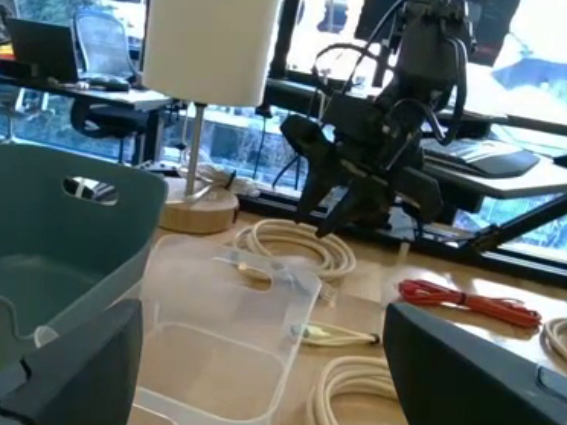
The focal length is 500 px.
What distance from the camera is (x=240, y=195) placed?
745 millimetres

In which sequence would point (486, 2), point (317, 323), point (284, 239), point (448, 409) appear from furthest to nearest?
point (486, 2), point (284, 239), point (317, 323), point (448, 409)

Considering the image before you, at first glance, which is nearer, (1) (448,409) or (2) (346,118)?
(1) (448,409)

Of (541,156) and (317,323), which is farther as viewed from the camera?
(541,156)

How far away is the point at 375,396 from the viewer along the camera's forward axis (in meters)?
0.40

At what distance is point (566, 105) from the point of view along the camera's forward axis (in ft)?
10.27

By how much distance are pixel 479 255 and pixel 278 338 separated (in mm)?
394

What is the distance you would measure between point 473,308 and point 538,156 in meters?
0.88

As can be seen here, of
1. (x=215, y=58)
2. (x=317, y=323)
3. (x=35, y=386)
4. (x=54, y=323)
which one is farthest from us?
(x=215, y=58)

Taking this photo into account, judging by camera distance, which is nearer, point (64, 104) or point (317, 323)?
point (317, 323)

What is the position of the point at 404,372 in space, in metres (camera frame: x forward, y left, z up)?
(0.099, -0.023, -0.031)

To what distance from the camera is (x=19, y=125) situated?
10.420ft

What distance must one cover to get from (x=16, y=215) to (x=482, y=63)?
1382 mm

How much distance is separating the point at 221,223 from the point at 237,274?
0.12 metres

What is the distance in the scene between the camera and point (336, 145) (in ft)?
1.76

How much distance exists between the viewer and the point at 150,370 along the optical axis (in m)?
0.36

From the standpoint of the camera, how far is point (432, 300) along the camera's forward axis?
0.57 m

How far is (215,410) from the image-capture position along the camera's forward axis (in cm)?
34.0

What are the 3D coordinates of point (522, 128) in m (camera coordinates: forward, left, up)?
(3.187, -1.408, 0.496)

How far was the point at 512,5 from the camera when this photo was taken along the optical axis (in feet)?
4.77

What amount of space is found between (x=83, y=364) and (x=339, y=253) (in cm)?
58.9

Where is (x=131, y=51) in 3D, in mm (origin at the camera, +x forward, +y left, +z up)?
(2856, 898, 952)

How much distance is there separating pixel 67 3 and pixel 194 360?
332.9cm
